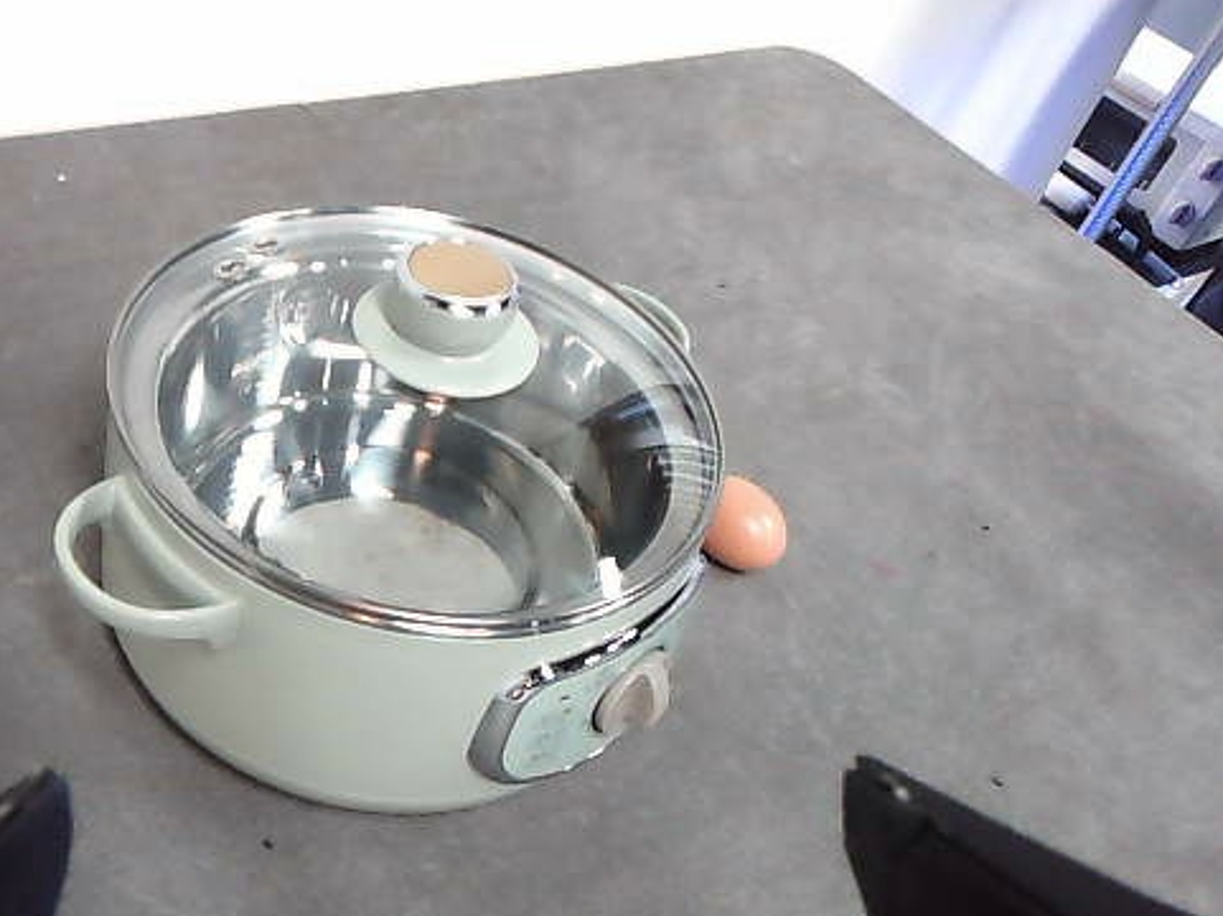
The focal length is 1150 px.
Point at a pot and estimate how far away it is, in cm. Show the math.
Pixel: (362, 673)
Opposite edges: (108, 417), (687, 610)
Size in pixels = sqrt((687 - 108)^2 + (610 - 417)^2) = 610 px
Physical size ≈ 22.0 cm
Distance = focal length * physical size / size in pixels = 1150 * 22.0 / 610 = 41.5 cm
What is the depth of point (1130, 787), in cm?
57.0
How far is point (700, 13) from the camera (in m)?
1.076
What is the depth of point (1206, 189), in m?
1.906
